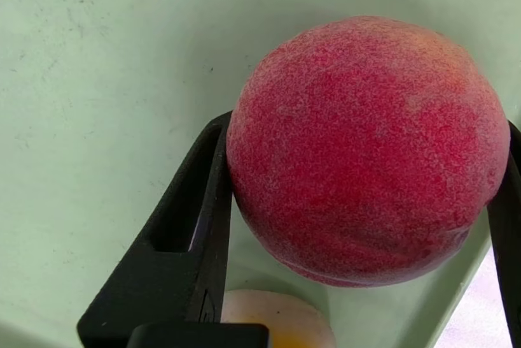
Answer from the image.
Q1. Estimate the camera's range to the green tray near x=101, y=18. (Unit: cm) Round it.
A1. 15 cm

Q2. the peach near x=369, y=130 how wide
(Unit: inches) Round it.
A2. 2 in

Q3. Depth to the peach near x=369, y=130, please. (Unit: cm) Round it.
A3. 8 cm

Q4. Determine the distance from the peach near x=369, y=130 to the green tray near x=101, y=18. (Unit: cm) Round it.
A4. 12 cm

